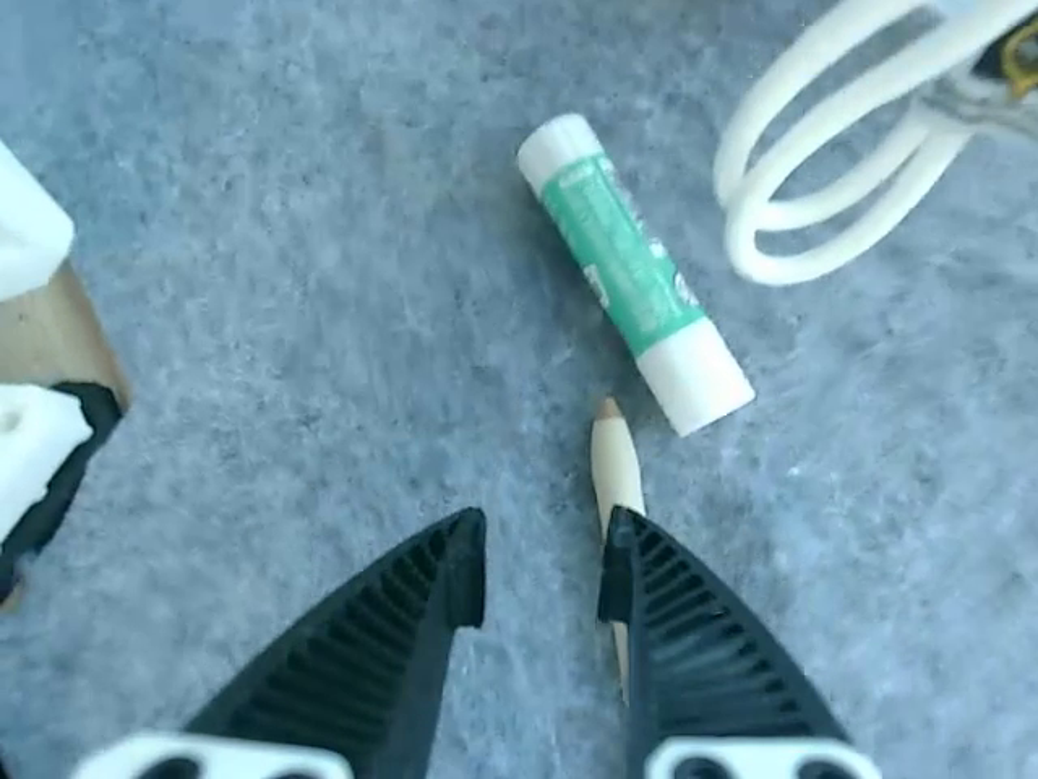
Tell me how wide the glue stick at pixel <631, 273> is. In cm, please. About 1.9cm
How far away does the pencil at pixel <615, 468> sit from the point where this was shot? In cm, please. About 16.7cm
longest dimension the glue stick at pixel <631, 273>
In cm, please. About 8.0cm
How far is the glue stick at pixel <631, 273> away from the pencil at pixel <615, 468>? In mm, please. About 45mm
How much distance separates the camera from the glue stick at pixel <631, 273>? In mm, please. About 166mm
